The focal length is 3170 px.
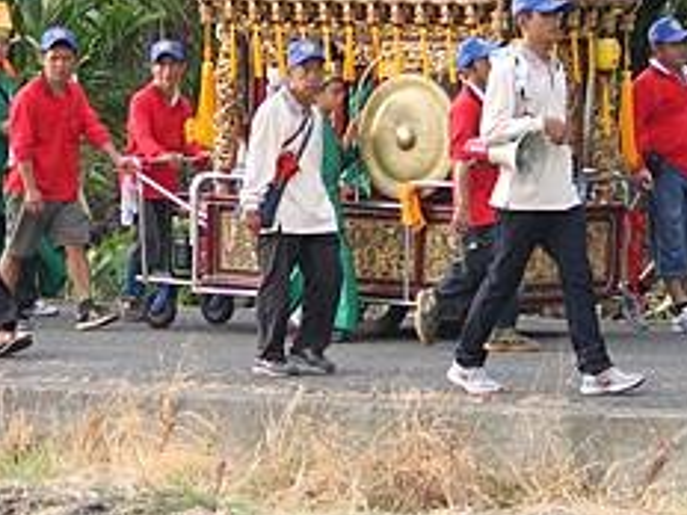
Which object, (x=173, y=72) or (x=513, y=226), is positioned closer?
(x=513, y=226)

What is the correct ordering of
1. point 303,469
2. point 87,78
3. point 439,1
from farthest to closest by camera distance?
point 87,78 → point 439,1 → point 303,469

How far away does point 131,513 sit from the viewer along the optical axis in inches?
434

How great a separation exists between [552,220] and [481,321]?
1.57 feet

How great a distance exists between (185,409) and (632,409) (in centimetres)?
179

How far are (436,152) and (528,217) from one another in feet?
8.89

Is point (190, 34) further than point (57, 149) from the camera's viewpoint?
Yes

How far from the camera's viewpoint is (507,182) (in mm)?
12188

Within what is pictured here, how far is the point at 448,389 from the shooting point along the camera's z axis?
41.8 ft

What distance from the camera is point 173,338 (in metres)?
16.1

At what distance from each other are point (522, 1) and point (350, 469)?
2.22 m

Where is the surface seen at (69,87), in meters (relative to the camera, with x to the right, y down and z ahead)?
(-1.35, -0.84, 15.63)

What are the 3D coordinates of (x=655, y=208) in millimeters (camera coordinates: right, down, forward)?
(1573, -247, 16053)

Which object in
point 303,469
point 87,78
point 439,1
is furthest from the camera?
point 87,78

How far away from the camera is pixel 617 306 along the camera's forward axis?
16.4m

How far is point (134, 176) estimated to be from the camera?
16.5 m

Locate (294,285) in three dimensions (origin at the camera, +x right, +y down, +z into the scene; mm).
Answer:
(-231, 133, 15012)

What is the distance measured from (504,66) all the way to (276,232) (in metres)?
1.56

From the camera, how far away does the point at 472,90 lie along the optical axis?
1413 cm

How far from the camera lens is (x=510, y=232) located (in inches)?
480

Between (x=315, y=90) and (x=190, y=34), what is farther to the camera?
(x=190, y=34)

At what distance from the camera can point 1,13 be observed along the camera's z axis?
16980mm

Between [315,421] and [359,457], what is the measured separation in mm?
512
